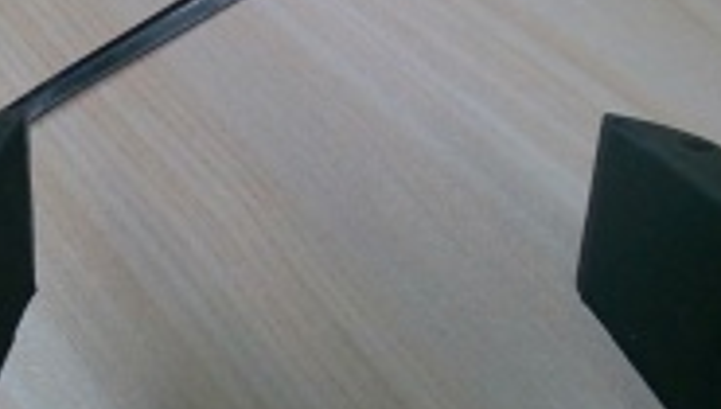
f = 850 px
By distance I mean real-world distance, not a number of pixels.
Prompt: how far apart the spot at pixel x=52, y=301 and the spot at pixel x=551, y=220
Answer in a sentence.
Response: A string stretched from the spot at pixel x=52, y=301 to the spot at pixel x=551, y=220 would measure 86 mm.

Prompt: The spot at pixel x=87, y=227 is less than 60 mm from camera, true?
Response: no

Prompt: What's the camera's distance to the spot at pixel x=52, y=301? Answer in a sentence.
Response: The spot at pixel x=52, y=301 lies at roughly 139 mm from the camera.

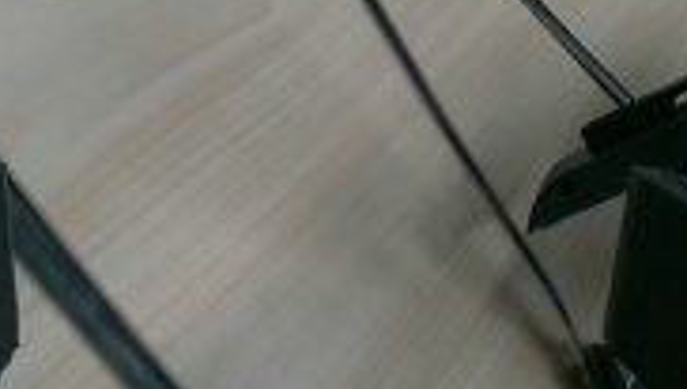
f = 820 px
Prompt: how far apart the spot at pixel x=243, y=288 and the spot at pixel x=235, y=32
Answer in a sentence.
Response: A string stretched from the spot at pixel x=243, y=288 to the spot at pixel x=235, y=32 would measure 62 mm.

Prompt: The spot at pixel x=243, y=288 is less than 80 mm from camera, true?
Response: no

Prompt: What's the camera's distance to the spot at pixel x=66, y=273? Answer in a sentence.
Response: The spot at pixel x=66, y=273 lies at roughly 134 mm from the camera.

